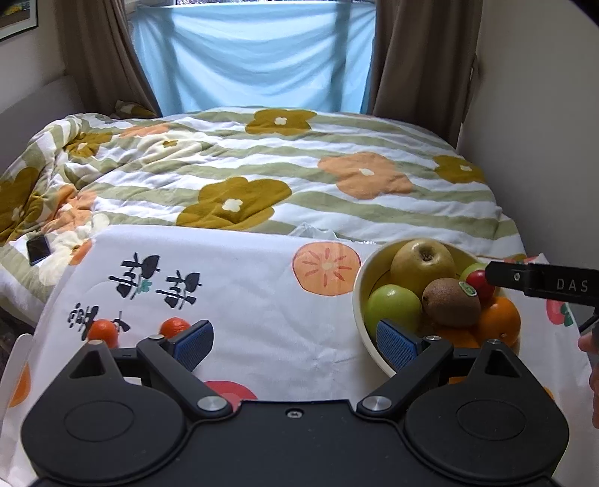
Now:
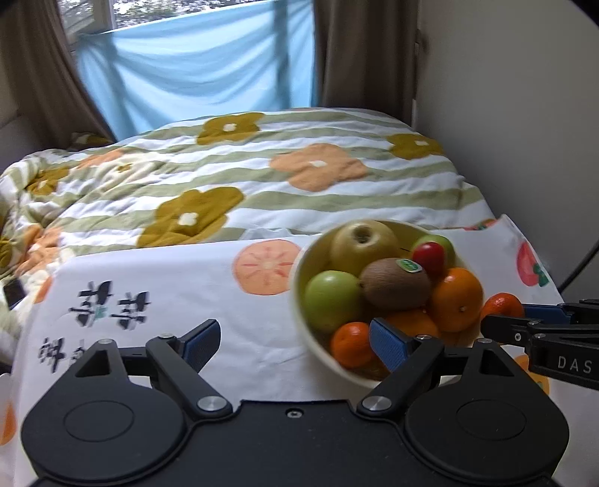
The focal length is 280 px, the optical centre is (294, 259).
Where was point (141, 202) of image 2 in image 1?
[184, 180]
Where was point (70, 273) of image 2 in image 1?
[111, 240]
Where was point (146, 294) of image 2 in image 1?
[198, 275]
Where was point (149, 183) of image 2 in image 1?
[194, 163]
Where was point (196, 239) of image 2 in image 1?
[240, 227]
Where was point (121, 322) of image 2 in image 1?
[167, 300]
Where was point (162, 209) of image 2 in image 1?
[206, 190]
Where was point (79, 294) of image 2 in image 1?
[122, 264]
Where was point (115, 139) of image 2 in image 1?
[160, 114]
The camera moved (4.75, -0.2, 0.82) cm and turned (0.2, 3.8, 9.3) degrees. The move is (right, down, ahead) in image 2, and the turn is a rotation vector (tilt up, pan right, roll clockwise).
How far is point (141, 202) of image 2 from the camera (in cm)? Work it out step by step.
Match in image 1: (184, 180)
Lens distortion: too large to triangulate
Depth ~ 75.9 cm
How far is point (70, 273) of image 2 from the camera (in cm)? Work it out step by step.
Match in image 1: (111, 240)
Lens distortion: too large to triangulate
Depth ~ 32.0 cm
